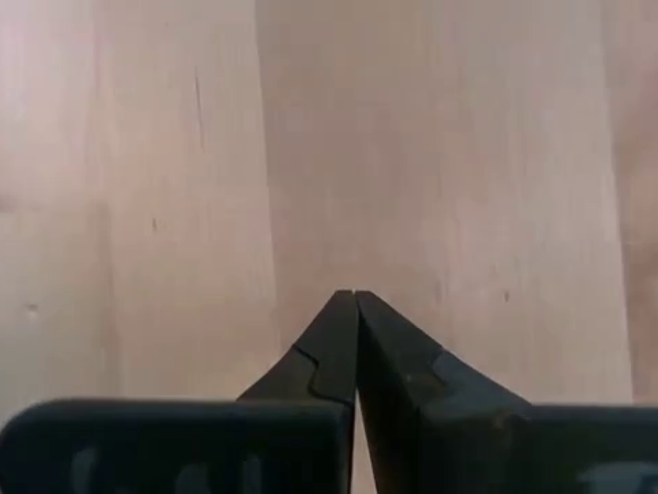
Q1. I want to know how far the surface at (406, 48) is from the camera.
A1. Its depth is about 4.8 in.

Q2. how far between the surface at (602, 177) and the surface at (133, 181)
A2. It's about 5.1 in.

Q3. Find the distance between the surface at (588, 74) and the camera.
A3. Around 4.8 in.

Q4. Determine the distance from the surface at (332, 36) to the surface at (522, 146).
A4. Roughly 2.4 in.

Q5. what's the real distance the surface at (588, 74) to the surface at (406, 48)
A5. That's roughly 2.0 in.

